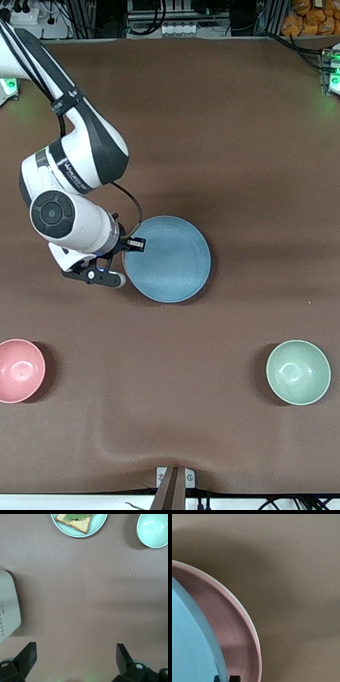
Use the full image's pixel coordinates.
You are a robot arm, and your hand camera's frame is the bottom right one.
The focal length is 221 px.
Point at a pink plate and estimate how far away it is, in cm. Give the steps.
Location: (240, 633)
Edge pixels: (183, 563), (261, 679)
Apparent size = sqrt((261 - 183)**2 + (679 - 563)**2) = 140 px
True size ~ 13.1 cm
Depth = focal length * true size / apparent size = 221 * 13.1 / 140 = 20.7 cm
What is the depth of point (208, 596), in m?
0.214
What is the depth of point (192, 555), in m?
0.212
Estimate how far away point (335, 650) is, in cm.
22.9
